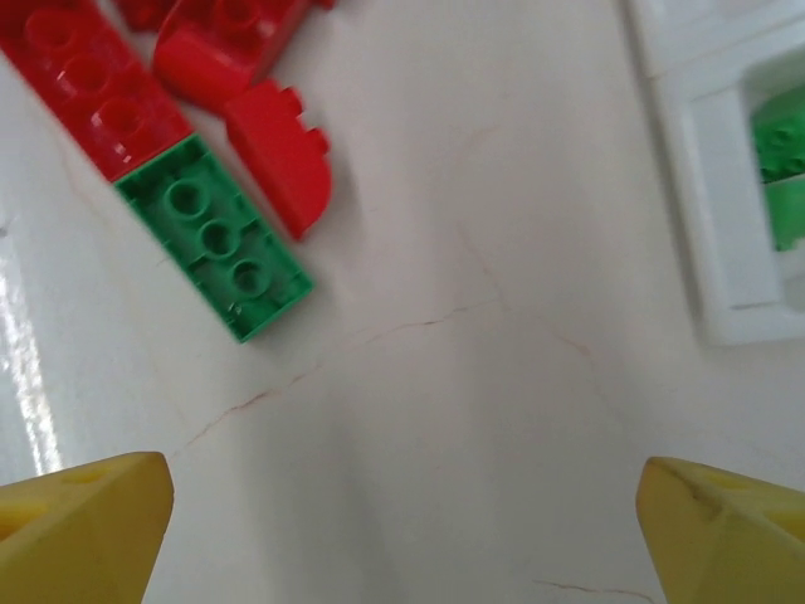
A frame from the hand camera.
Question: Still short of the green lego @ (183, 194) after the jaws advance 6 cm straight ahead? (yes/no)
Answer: yes

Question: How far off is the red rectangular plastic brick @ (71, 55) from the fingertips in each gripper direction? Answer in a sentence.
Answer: Head 10.4 cm left, 7.2 cm up and 9.9 cm forward.

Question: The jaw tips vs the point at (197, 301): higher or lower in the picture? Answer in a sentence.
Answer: The jaw tips are lower in the picture.

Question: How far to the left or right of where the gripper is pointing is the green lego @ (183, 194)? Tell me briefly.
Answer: Around 7.2 cm left.

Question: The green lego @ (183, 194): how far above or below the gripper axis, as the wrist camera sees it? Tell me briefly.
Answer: A correction of 3.2 cm up.

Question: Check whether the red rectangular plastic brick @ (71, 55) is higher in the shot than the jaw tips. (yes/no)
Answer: Yes.

